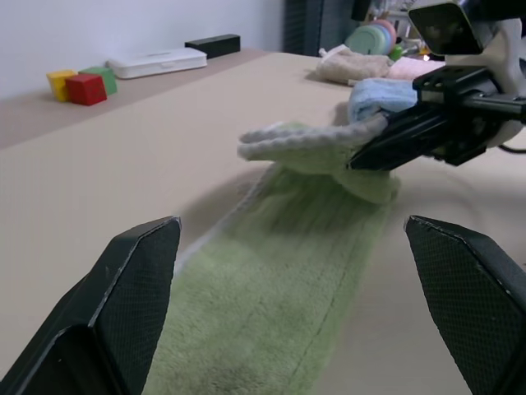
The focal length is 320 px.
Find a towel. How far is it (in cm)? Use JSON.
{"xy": [264, 287], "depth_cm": 20.6}
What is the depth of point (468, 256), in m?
0.071
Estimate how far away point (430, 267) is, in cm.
8.8
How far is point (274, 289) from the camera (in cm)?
20.5
